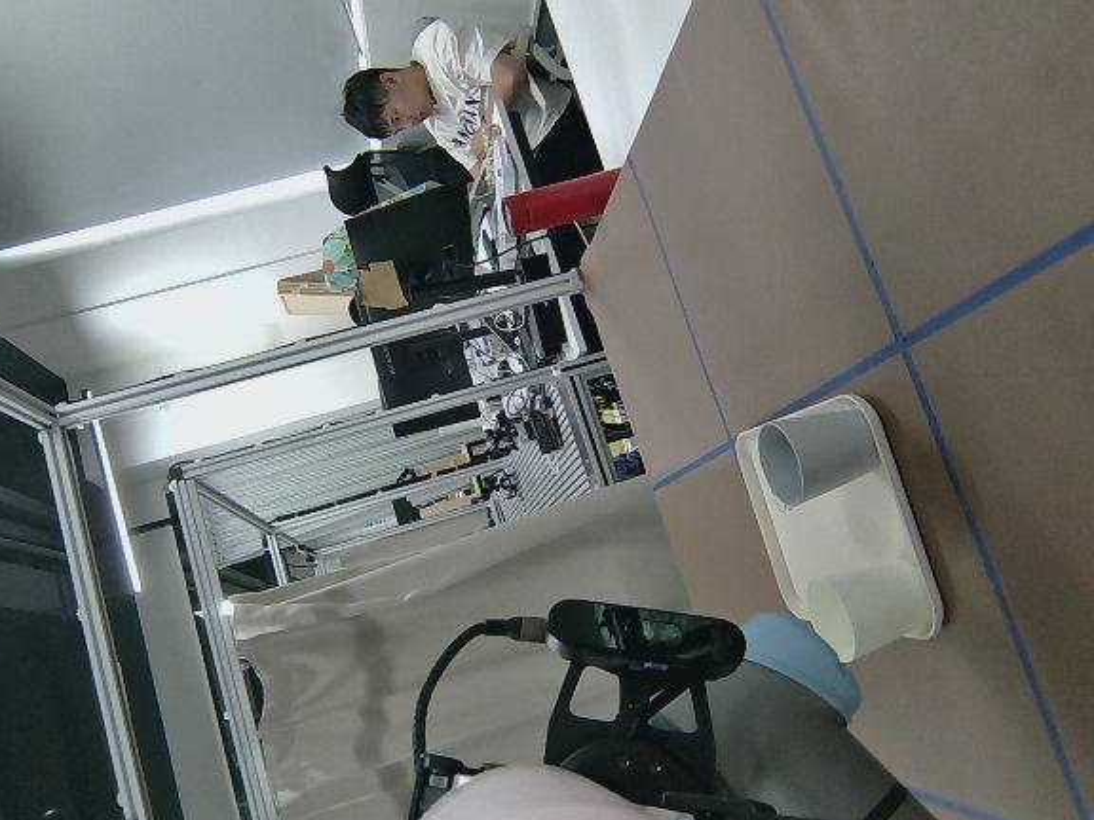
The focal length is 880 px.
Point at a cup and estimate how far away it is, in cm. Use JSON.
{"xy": [813, 454], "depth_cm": 73.0}
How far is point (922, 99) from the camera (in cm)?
58.9
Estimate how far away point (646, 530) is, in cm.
204.4
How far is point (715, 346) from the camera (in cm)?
105.4
